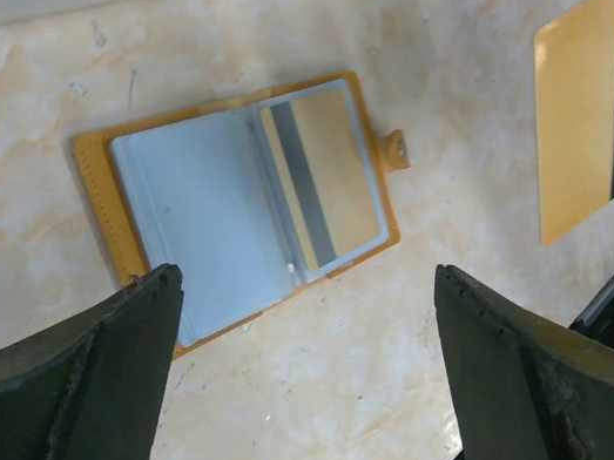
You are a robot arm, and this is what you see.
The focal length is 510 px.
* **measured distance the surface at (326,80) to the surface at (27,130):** 15.3 centimetres
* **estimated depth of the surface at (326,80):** 28.0 centimetres
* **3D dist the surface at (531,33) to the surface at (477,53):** 7.6 centimetres
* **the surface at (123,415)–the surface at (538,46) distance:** 13.8 centimetres
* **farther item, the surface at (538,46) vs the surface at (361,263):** The surface at (361,263)
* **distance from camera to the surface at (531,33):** 39.8 centimetres
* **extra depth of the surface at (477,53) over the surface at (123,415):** 25.3 centimetres
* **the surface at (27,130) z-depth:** 19.5 centimetres
